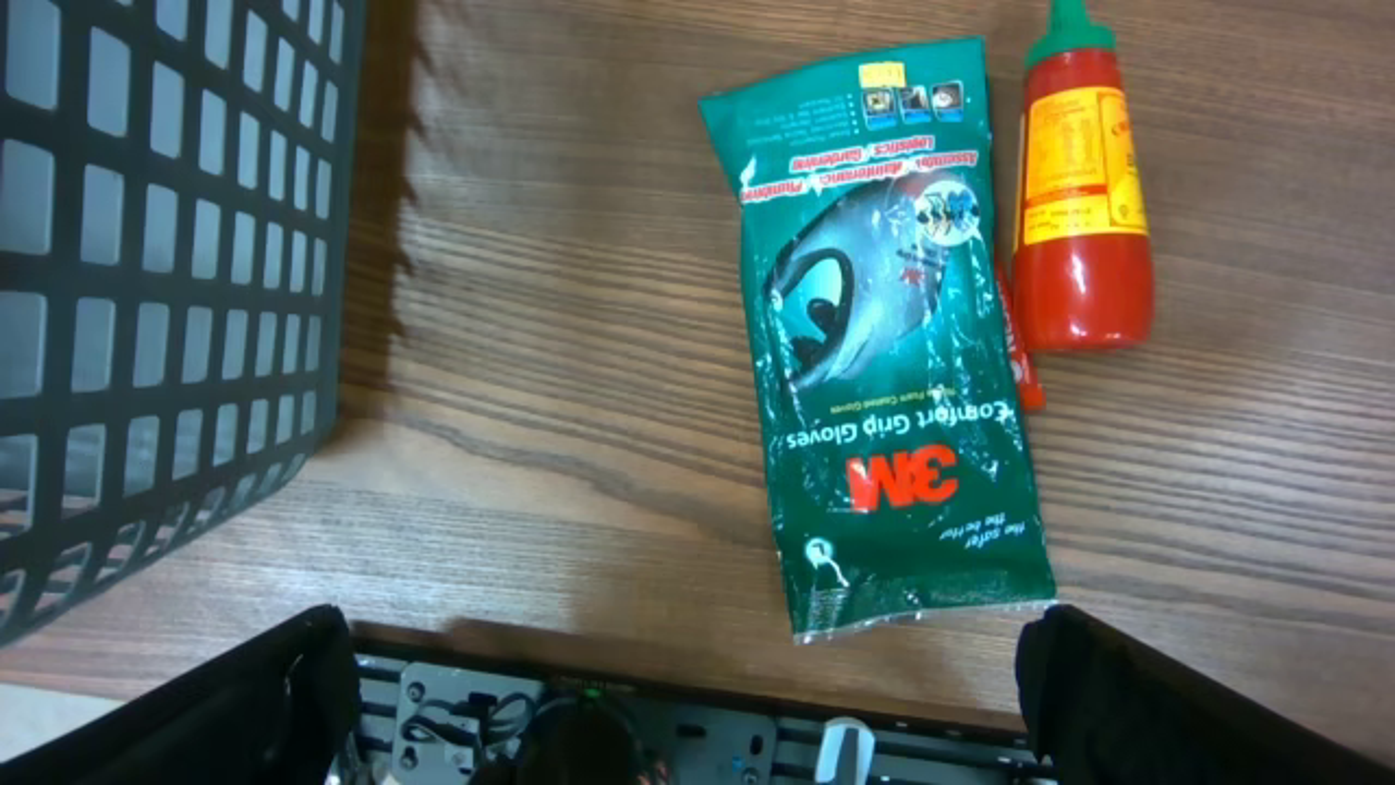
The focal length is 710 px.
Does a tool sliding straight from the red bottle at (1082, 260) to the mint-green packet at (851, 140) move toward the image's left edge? Yes
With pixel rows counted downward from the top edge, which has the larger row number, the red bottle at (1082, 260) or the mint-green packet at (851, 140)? The red bottle
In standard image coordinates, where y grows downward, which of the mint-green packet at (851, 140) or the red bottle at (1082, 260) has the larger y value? The red bottle
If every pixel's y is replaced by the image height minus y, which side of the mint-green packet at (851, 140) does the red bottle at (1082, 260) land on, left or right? Right
